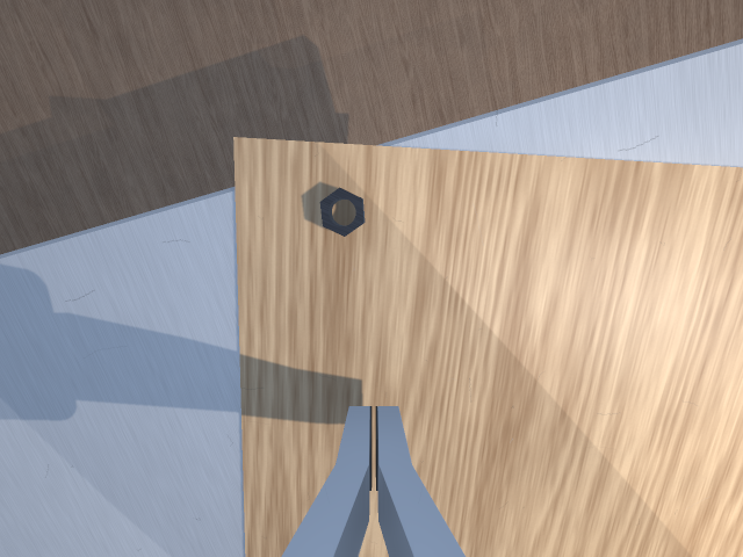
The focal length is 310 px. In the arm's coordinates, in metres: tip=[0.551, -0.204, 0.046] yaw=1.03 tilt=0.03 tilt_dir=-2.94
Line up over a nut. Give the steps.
Nut: pixel (326, 211)
Going straight down, the gripper lands at: (374, 407)
Offset right in the picture ≈ -0.019 m
Offset up in the picture ≈ 0.089 m
Picture right, in the arm's axes = (cos(yaw), sin(yaw)) = (cos(1.03), sin(1.03)) = (0.515, 0.857)
Picture up, in the arm's axes = (-sin(yaw), cos(yaw)) = (-0.857, 0.515)
Move = offset right * picture right + offset up * picture up = -0.019 * (0.515, 0.857) + 0.089 * (-0.857, 0.515) = (-0.086, 0.030) m
New position = tip + move = (0.551, -0.204) + (-0.086, 0.030) = (0.465, -0.174) m
Length of the move = sqrt((-0.086)^2 + 0.030^2) = 0.091 m
Lined up before the move (within 0.02 m)? 0.091 >= 0.02, so no
